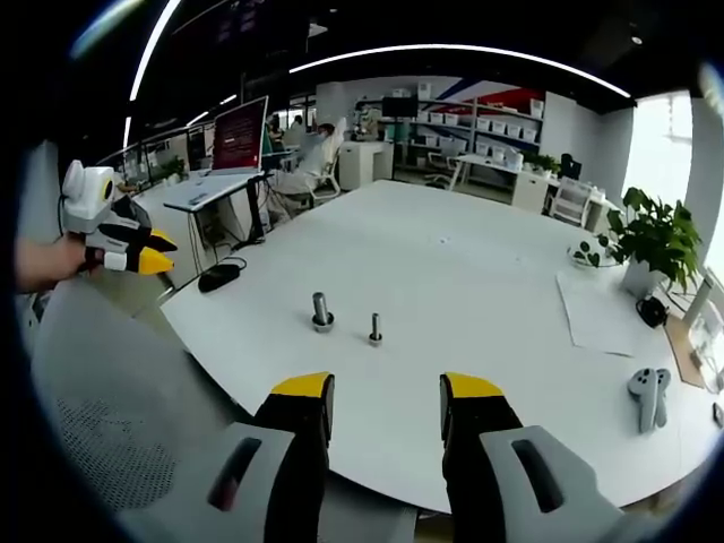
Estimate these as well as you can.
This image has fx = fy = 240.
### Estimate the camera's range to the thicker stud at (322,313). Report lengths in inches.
13.9 in.

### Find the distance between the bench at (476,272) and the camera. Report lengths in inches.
20.3 in.

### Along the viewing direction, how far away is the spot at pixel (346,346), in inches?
13.5 in.

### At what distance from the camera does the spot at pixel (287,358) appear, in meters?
0.316 m.

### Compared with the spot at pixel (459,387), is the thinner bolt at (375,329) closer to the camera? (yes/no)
No.

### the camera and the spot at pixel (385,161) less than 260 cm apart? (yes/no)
No.

